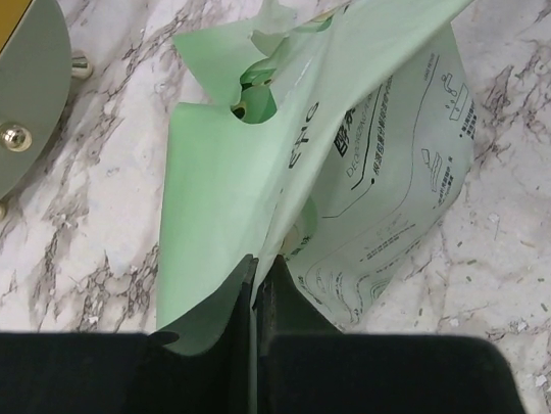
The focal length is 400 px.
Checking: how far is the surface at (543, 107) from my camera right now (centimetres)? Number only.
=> 29.8
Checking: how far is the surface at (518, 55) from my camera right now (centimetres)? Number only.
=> 30.6
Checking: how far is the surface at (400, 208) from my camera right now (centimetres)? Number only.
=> 18.3
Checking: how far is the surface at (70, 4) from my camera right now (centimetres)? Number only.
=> 38.9
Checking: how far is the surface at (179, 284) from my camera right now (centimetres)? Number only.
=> 15.9
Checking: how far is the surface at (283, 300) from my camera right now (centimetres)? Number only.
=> 9.7
